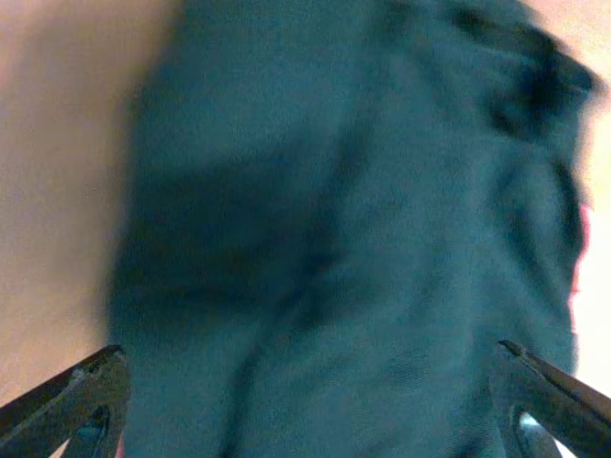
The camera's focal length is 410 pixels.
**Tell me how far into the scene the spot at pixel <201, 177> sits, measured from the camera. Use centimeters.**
The depth is 22.7 centimeters.

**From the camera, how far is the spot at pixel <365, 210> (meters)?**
Around 0.226 meters.

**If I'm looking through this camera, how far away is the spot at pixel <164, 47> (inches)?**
It's 9.6 inches away.

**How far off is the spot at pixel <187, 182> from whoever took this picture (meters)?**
0.226 meters.

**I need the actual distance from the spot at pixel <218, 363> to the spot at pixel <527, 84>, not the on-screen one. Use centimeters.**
Looks like 23.3 centimeters.

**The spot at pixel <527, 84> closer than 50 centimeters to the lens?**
yes

